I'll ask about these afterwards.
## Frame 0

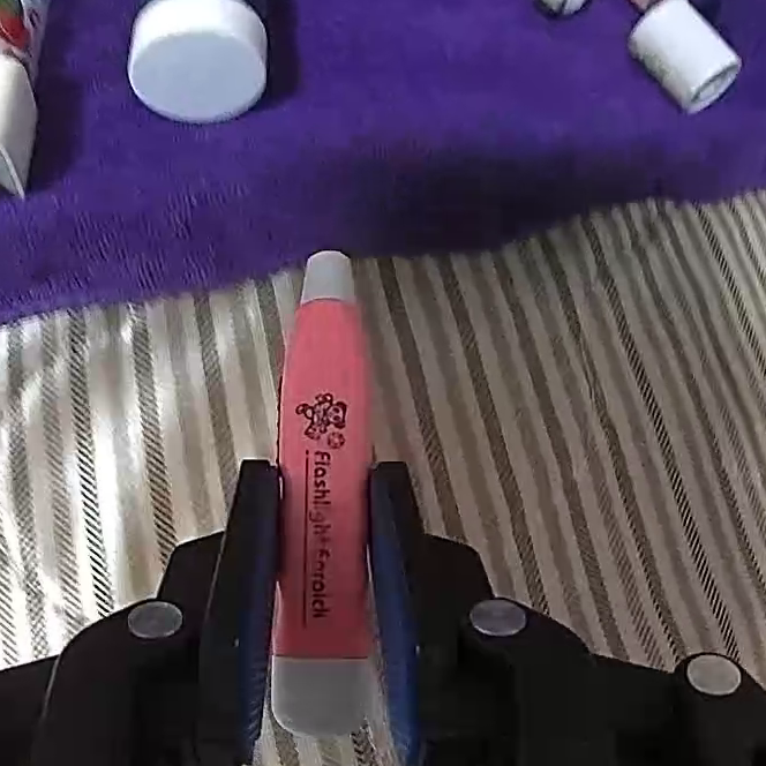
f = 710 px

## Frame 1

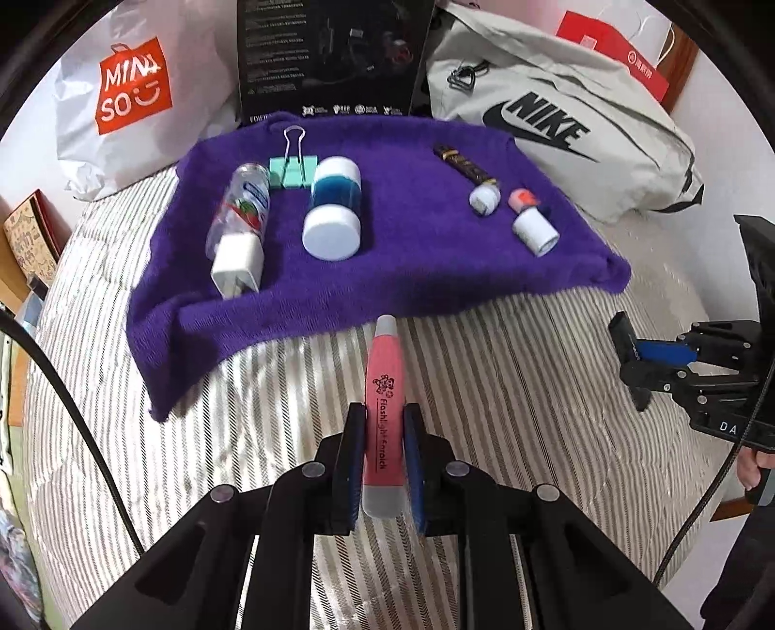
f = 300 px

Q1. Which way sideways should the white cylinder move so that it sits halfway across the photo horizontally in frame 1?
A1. Left

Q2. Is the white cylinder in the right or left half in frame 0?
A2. Right

